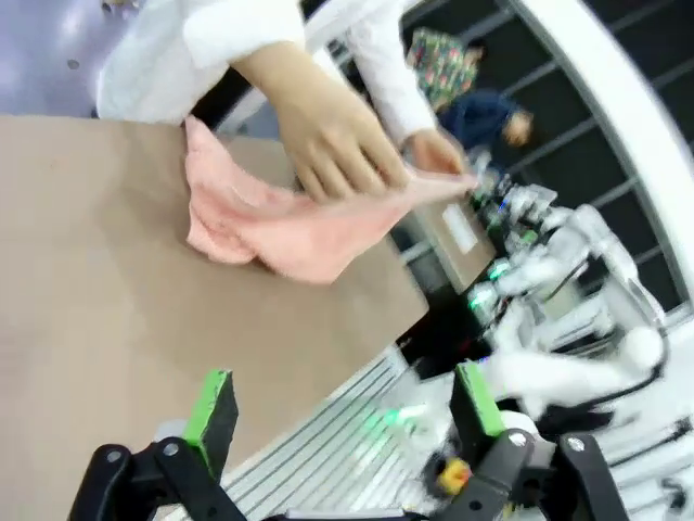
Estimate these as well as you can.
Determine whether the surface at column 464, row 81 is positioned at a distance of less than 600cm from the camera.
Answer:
yes
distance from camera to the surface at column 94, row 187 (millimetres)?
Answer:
Close to 497mm.
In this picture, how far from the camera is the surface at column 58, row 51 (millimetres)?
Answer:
About 1446mm.
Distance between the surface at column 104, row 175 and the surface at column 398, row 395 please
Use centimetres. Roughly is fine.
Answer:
Looks like 90cm.
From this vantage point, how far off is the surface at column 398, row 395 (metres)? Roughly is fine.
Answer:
1.05m.
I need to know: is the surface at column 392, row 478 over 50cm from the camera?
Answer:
yes
